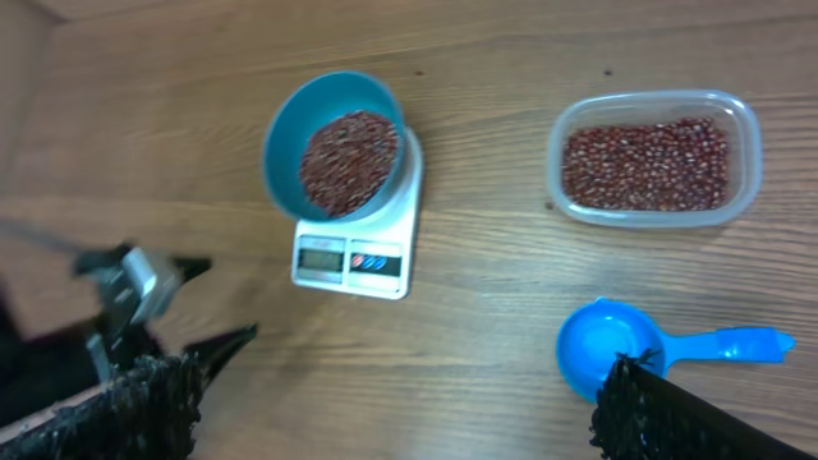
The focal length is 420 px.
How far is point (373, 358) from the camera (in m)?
0.476
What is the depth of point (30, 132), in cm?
82.1
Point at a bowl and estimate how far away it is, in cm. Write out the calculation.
Position in the image: (648, 107)
Endpoints: (651, 92), (656, 226)
Size in the image = √((656 - 651)² + (226 - 92)²) = 134 px
True size ≈ 11.9 cm
Depth = focal length × true size / size in the image = 420 × 11.9 / 134 = 37.3 cm
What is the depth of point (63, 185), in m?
0.747
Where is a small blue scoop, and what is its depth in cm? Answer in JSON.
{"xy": [606, 330], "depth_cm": 38.6}
